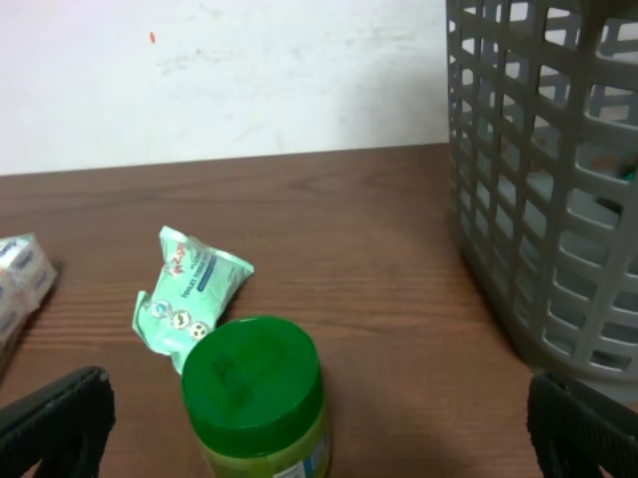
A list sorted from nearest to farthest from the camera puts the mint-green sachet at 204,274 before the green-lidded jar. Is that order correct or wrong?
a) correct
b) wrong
b)
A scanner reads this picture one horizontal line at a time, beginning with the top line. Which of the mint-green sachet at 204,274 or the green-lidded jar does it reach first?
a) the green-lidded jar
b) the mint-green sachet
b)
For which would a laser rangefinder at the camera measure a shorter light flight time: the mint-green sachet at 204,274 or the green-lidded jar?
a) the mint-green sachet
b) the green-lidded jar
b)
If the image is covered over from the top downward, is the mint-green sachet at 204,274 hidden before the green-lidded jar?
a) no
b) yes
b)
